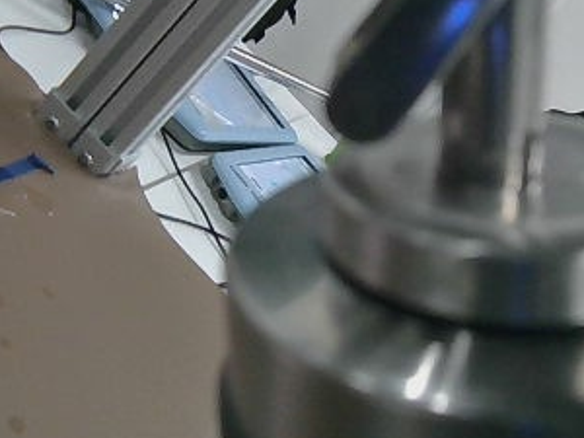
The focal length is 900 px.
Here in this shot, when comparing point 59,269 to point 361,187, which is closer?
point 361,187

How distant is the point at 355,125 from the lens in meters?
0.15

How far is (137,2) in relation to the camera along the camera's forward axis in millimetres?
564

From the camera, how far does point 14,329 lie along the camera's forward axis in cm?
47.9

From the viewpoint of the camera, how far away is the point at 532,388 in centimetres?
14.0

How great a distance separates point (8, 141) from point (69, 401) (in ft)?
0.62

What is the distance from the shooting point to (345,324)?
154mm

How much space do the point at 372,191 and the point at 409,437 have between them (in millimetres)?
45

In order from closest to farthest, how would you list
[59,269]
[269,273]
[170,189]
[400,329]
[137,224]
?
1. [400,329]
2. [269,273]
3. [59,269]
4. [137,224]
5. [170,189]

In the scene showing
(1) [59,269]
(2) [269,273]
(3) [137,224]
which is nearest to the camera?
(2) [269,273]

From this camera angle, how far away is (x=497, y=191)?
16.0 centimetres

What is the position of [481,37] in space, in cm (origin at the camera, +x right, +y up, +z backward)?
(3.2, 3.1, -14.9)

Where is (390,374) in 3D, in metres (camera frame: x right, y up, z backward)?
(0.016, -0.025, -0.144)

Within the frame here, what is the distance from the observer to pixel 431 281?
0.15 m

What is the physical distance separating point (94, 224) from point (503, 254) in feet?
1.53

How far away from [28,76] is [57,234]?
14.4 cm

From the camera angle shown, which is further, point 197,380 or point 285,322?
point 197,380

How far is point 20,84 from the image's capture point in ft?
2.06

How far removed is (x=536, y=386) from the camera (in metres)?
0.14

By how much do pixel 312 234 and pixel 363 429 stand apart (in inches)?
1.75

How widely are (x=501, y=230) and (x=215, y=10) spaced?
42.9 cm

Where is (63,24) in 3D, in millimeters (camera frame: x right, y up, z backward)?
(-238, 204, -957)

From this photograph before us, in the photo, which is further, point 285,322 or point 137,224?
point 137,224
